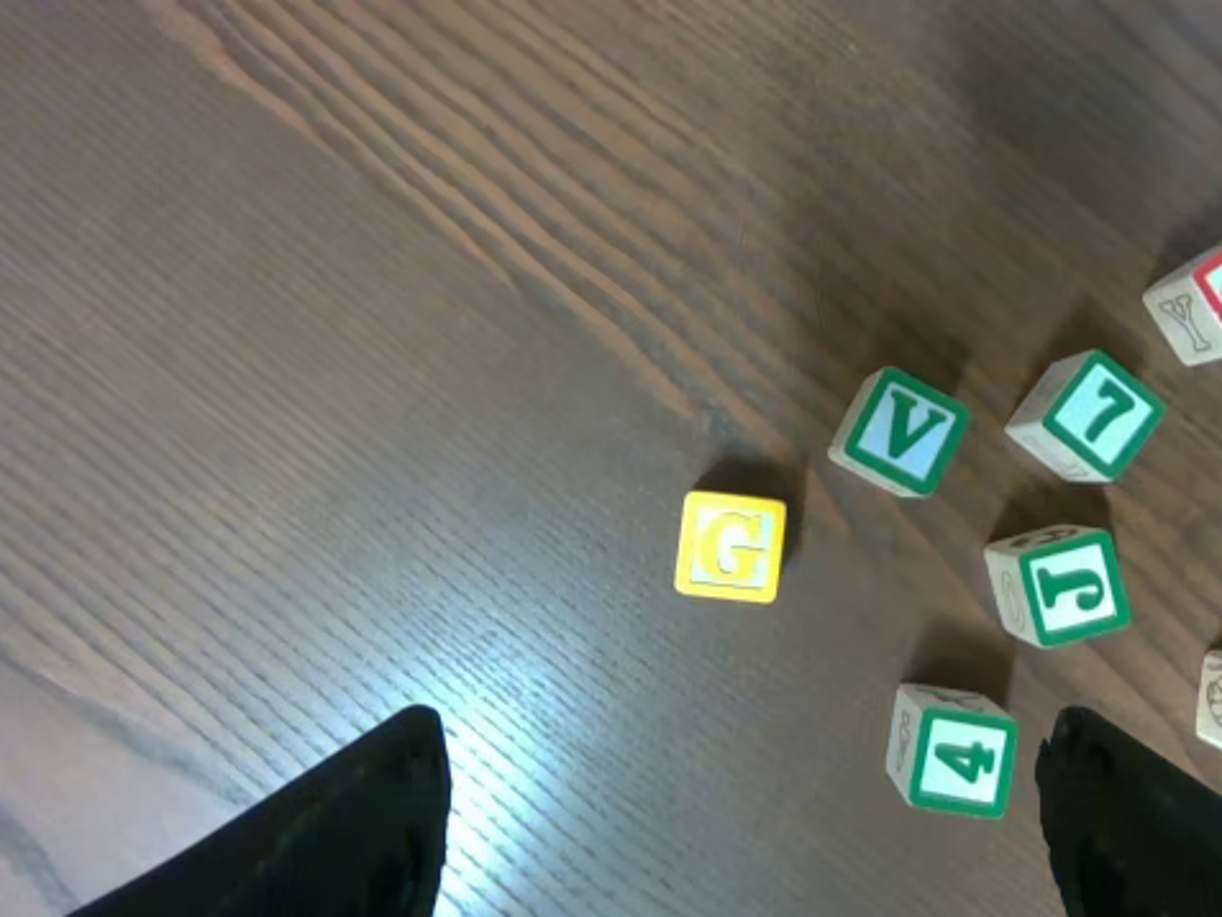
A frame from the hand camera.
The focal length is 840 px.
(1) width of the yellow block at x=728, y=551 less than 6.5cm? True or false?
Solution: True.
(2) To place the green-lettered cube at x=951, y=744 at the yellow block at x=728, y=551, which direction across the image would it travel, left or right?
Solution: Left.
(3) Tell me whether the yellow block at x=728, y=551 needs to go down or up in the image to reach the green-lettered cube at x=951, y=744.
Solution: Down.
